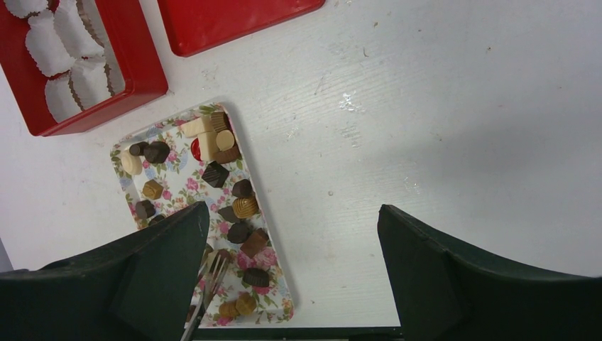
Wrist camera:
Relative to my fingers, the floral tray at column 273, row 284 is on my left.
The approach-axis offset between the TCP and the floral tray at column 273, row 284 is 0.065 m.
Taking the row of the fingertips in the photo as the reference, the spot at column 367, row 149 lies above it.
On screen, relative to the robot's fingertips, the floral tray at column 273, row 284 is lower.
